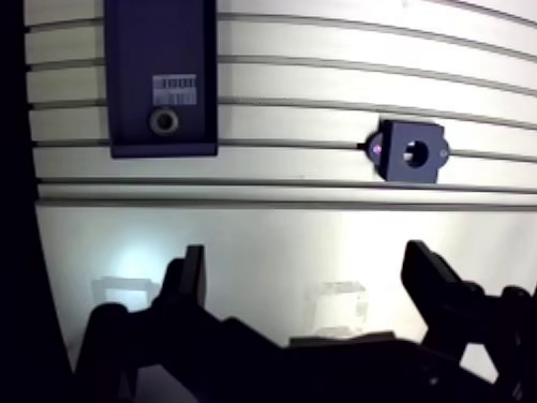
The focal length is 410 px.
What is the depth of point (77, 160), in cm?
49.4
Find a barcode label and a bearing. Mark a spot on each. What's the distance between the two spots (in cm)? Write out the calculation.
Barcode label: pixel (174, 89), depth ≈ 45.8 cm
Bearing: pixel (164, 121), depth ≈ 46.8 cm
Offset in the image plane ≈ 3.8 cm
Depth offset = 46.8 - 45.8 = 1.0 cm
Distance = sqrt(offset in the image plane^2 + depth offset^2) = sqrt(3.8^2 + 1.0^2) = 3.9 cm
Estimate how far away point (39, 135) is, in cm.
48.1
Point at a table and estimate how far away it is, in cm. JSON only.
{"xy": [317, 65], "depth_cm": 46.0}
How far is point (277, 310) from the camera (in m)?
0.567
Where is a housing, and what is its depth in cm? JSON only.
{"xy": [428, 161], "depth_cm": 47.3}
